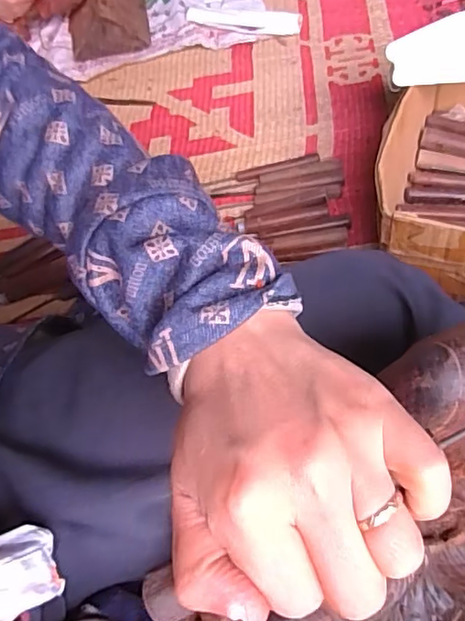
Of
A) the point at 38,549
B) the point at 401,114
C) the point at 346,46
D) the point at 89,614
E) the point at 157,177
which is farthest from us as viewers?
the point at 346,46

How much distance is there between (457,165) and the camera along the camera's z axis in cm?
66.3

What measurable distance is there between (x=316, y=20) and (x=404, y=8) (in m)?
0.16

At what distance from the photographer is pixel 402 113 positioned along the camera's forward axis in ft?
1.89

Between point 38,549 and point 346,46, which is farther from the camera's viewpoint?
point 346,46

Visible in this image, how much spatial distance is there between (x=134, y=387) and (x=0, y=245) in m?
0.48

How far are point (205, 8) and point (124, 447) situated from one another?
2.876 feet

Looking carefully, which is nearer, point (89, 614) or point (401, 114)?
point (89, 614)

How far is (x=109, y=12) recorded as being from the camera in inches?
35.52

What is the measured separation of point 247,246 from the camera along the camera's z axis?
223 mm

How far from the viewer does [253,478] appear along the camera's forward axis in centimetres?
17.3

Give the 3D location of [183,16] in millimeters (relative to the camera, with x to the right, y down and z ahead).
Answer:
(-83, -517, 953)

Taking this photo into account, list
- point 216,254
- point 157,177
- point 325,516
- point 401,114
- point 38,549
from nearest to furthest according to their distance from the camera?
point 325,516
point 216,254
point 157,177
point 38,549
point 401,114

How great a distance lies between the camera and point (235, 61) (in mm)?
893

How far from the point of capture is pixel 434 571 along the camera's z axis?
33.5 cm

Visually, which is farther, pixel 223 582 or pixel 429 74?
pixel 429 74

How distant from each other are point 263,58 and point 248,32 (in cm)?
7.0

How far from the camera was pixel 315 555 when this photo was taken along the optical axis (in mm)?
176

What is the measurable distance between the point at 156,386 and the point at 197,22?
0.80 m

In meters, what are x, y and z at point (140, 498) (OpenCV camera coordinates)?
(-0.052, 0.111, 0.341)

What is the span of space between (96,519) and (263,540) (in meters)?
0.19

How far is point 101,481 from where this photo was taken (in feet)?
1.12

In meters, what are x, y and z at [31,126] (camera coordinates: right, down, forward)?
(-0.090, -0.084, 0.259)
